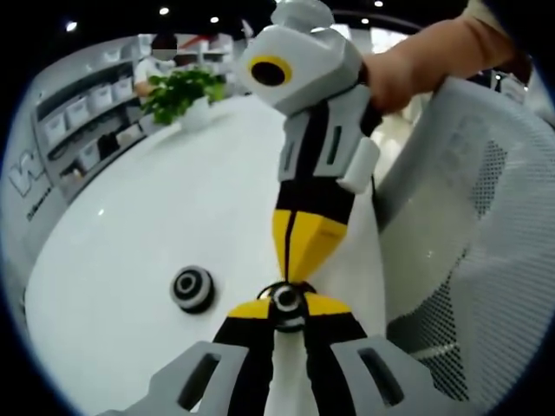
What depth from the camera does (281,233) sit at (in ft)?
0.40

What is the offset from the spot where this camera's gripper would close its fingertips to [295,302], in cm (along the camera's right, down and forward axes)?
(0.5, 0.6, 0.7)

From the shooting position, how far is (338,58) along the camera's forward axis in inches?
2.83

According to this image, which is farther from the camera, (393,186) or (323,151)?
(393,186)

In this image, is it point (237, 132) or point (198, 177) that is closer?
point (198, 177)

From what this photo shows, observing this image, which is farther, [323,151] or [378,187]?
[378,187]

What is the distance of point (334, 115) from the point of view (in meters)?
0.10

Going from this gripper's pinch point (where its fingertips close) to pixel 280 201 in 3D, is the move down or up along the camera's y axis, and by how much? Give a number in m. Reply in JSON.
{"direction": "up", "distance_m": 0.067}

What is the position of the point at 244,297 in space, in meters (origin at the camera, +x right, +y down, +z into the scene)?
(-0.034, 0.074, 0.146)

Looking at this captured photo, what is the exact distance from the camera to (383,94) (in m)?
0.10

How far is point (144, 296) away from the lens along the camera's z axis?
14.5 cm

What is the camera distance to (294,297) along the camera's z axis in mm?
126

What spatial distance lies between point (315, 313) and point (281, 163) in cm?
11.0

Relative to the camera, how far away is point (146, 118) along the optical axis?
0.90 metres

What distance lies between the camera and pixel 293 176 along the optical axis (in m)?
0.13

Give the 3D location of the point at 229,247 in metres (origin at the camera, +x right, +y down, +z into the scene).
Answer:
(-0.058, 0.037, 0.189)

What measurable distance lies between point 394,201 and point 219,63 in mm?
4335

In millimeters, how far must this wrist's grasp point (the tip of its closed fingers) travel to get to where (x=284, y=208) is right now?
63

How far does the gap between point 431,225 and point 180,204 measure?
0.34m

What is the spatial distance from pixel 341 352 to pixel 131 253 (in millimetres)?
279

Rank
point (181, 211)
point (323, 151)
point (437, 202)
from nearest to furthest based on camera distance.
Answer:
point (323, 151)
point (437, 202)
point (181, 211)

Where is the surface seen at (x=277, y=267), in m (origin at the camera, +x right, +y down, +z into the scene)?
(-0.005, 0.050, 0.166)

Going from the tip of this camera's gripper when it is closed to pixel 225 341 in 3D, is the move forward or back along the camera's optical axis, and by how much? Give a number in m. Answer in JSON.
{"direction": "back", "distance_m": 0.056}

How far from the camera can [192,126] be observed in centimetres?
63.2

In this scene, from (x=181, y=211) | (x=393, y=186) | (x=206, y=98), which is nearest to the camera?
(x=393, y=186)

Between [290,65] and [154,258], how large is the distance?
0.24m

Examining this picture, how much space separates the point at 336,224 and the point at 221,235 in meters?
0.15
